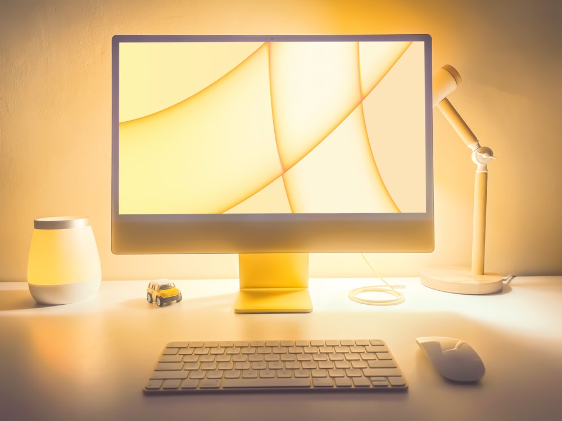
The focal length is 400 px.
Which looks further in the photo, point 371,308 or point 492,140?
point 492,140

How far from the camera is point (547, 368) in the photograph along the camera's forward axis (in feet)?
1.77

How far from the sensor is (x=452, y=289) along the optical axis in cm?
92

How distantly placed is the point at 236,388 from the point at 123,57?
658 millimetres

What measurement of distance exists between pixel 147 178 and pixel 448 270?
0.76 m

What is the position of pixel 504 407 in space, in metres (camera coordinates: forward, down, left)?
(0.45, 0.22, -0.25)

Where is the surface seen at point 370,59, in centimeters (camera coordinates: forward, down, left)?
(80, -30, -18)

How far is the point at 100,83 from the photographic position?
1.05m

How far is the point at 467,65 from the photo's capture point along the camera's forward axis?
1.07 m

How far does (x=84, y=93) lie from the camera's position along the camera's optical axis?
1.05 metres

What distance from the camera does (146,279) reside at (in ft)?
3.53

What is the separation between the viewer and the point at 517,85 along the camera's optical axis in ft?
3.51

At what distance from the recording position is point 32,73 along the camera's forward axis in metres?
1.04

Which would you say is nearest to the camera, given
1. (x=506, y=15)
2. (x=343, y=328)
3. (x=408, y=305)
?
(x=343, y=328)

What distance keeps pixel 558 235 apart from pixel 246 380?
1017 mm

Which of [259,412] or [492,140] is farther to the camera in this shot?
[492,140]

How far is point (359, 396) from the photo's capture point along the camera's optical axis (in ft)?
1.55

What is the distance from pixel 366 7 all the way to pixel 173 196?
2.34 ft

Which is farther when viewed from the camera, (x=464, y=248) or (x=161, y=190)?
(x=464, y=248)

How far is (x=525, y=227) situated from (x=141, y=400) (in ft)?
3.47

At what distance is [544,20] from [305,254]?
897 millimetres

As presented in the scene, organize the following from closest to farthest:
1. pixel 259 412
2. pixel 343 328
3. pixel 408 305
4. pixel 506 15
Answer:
1. pixel 259 412
2. pixel 343 328
3. pixel 408 305
4. pixel 506 15

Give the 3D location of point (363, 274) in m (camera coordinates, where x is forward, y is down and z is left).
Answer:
(1.09, 0.17, -0.22)
